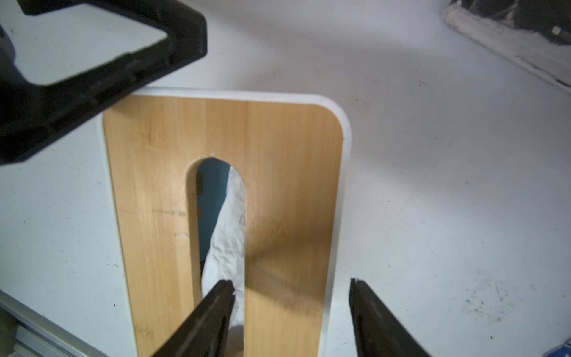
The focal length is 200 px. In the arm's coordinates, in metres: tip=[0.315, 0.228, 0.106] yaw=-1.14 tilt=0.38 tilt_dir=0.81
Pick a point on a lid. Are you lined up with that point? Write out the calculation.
Lid: pixel (277, 155)
Going straight down, the gripper lands at: (288, 291)
Offset right in the image ≈ -0.005 m
Offset up in the image ≈ 0.059 m
Image right, in the arm's axes = (cos(yaw), sin(yaw)) = (cos(-1.14), sin(-1.14)) = (0.418, -0.909)
Image up, in the arm's axes = (-sin(yaw), cos(yaw)) = (0.909, 0.418)
Move = offset right × image right + offset up × image up = -0.005 × (0.418, -0.909) + 0.059 × (0.909, 0.418) = (0.052, 0.029) m
New position = tip + move = (0.315, 0.228) + (0.052, 0.029) = (0.367, 0.257) m
Length of the move = √(0.052² + 0.029²) = 0.060 m
Lined up (within 0.02 m)? 0.060 ≥ 0.02, so no
